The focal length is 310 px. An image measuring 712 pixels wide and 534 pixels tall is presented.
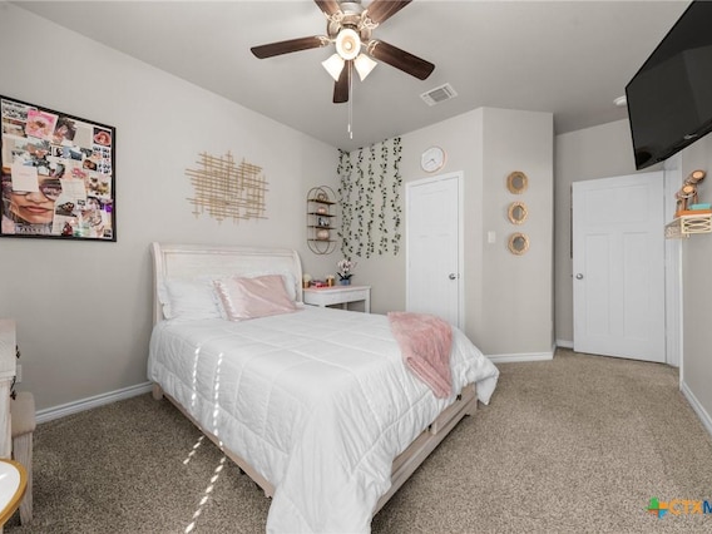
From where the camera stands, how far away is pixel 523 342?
3.60 meters

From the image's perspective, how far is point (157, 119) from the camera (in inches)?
106

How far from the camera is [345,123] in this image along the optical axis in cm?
374

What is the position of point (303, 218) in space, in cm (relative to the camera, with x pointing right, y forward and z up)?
(-68, 402, 63)

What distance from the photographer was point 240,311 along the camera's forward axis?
244cm

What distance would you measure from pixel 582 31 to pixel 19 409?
406 centimetres

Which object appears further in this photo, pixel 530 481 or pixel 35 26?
pixel 35 26

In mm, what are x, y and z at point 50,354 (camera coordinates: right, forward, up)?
(-2160, 2170, -616)

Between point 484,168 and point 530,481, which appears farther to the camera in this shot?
point 484,168

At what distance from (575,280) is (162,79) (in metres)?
4.98

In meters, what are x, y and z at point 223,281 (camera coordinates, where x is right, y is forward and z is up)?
(-1.11, 2.59, -0.12)

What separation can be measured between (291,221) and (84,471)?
9.35 feet

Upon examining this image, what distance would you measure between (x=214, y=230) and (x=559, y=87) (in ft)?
12.0

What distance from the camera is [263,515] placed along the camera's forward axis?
1.38 m

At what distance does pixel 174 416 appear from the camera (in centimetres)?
224

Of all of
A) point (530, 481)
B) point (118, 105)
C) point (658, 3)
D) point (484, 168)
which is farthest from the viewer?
point (484, 168)

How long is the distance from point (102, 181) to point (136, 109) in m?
0.69

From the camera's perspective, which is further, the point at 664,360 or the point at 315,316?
the point at 664,360

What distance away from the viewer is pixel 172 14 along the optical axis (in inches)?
83.0

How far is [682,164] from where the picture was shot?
2.69 m

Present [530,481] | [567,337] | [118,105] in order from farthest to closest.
[567,337] → [118,105] → [530,481]

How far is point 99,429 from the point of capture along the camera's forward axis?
80.4 inches

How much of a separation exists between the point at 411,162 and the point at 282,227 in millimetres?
1838
